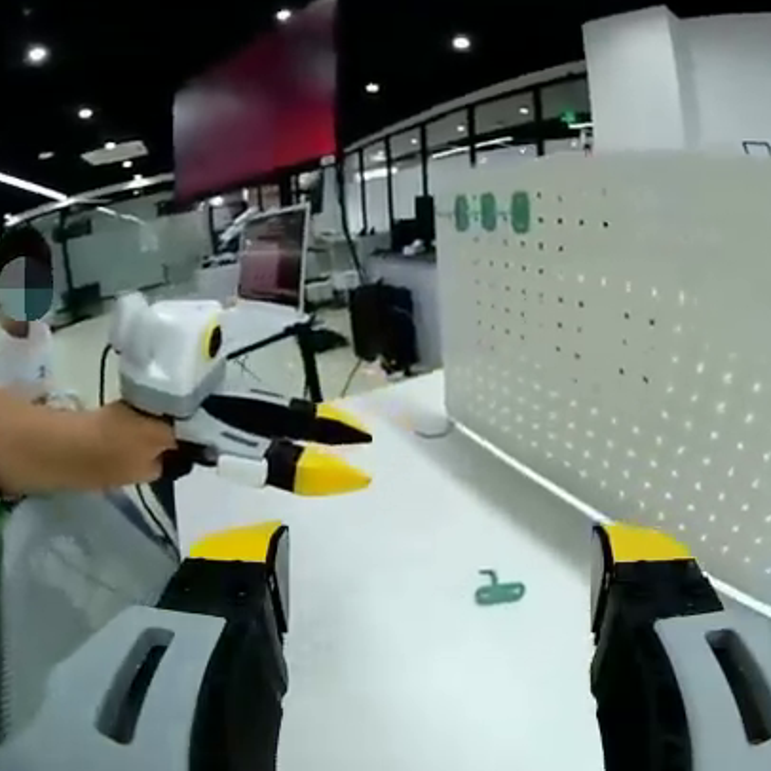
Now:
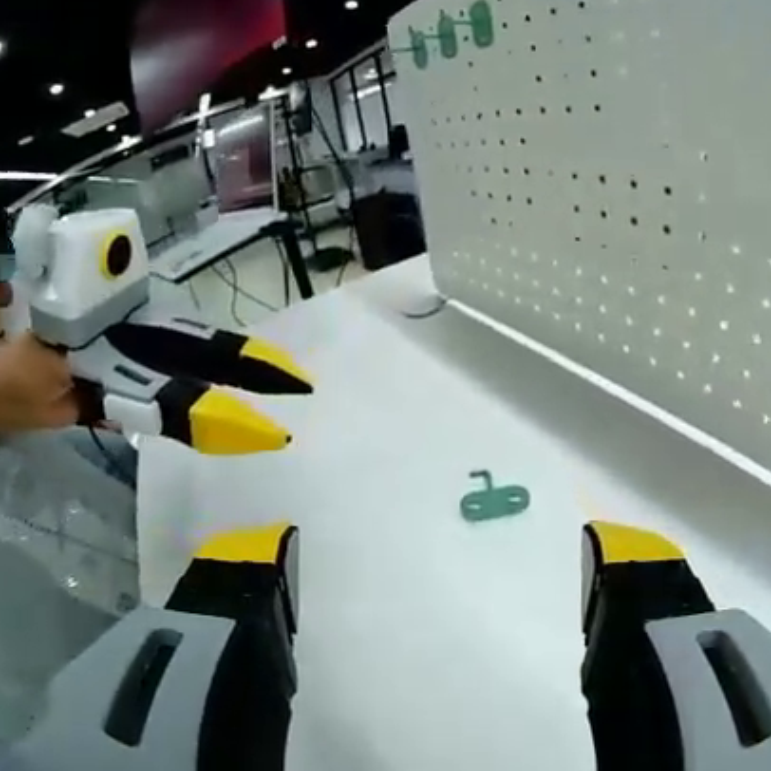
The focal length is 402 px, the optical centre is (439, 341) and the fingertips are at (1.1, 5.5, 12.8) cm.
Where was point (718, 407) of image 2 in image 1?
[697, 520]
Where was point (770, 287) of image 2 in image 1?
[743, 435]
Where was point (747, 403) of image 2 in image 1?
[719, 517]
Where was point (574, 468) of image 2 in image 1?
[562, 571]
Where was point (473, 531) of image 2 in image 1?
[478, 614]
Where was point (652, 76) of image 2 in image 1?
[662, 274]
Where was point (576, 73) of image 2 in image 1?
[594, 271]
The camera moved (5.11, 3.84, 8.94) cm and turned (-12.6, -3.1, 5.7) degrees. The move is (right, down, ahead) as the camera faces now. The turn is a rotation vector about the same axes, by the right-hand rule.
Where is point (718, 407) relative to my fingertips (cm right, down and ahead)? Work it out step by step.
Same point in image 1: (697, 520)
Lens distortion: too large to triangulate
Estimated depth ≈ 23.3 cm
Right of the camera ≈ 19.9 cm
Down from the camera ≈ 4.6 cm
From the fingertips = (right, down, depth) - fingertips = (19.9, 4.6, 23.3) - (1.1, 5.5, 12.8) = (18.8, -0.9, 10.5) cm
Between the fingers? no
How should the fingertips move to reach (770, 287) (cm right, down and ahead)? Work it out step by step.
Same point in image 1: (743, 435)
Lens distortion: too large to triangulate
Estimated depth ≈ 17.2 cm
Right of the camera ≈ 19.1 cm
Down from the camera ≈ -3.1 cm
From the fingertips = (right, down, depth) - fingertips = (19.1, -3.1, 17.2) - (1.1, 5.5, 12.8) = (18.0, -8.6, 4.4) cm
Between the fingers? no
